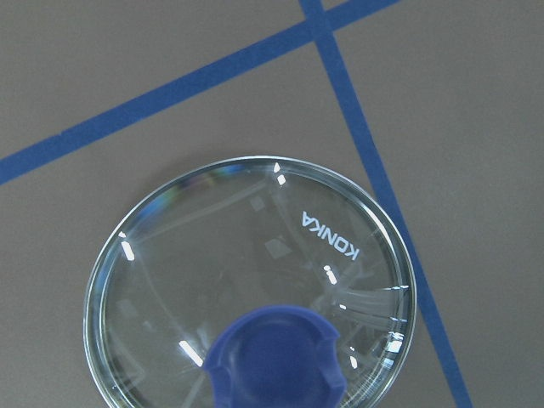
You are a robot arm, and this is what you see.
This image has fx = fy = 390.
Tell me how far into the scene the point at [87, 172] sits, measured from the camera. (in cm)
It's about 19 cm away.
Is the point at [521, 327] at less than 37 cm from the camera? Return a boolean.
True
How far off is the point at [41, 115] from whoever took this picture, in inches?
7 in from the camera.
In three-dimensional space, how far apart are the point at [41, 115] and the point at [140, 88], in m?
0.05 m or so.
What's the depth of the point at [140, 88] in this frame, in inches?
The camera is 7 in from the point at [140, 88].
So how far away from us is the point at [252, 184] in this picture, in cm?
Roughly 20 cm.
